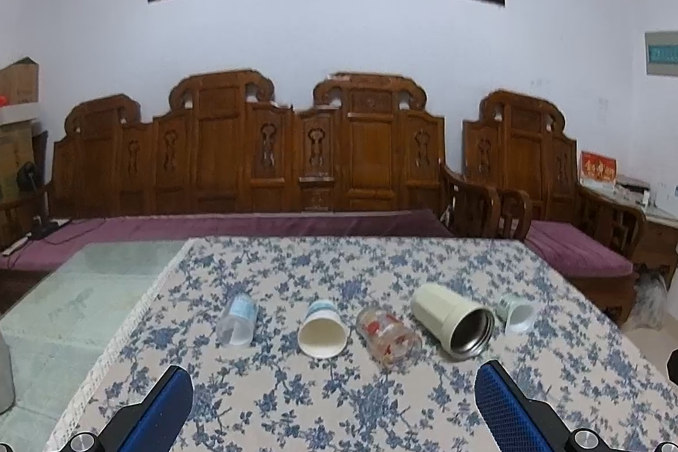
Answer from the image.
The range from the camera to the white paper cup at x=323, y=331 is 508 millimetres.
Depth-wise, of the carved wooden bench at x=279, y=176 and the cream steel-lined tumbler at x=452, y=319, the nearer is the cream steel-lined tumbler.
Seen from the camera, the small pale green cup at x=515, y=314 lies at a depth of 560 millimetres.
From the image, the width of the white paper cup at x=323, y=331 is estimated at 73 millimetres.
From where the picture was taken, the floral tablecloth at x=336, y=451 is about 364 millimetres away.
